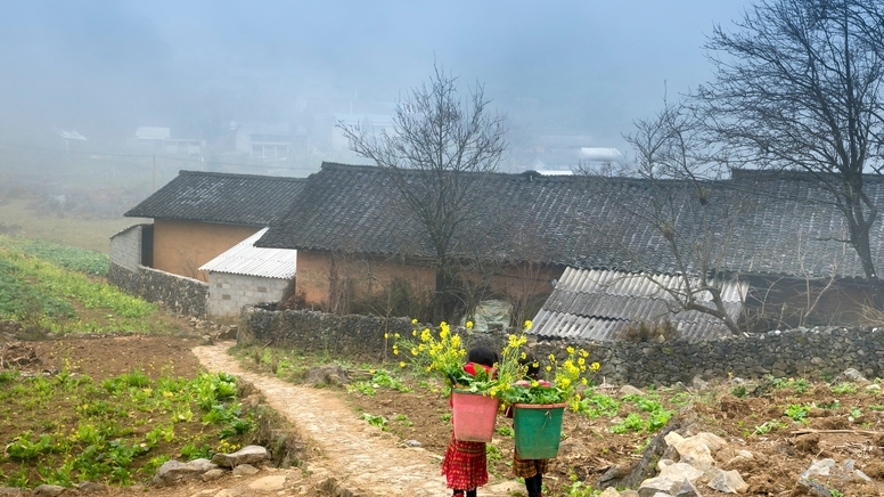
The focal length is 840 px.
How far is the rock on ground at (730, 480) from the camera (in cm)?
660.5
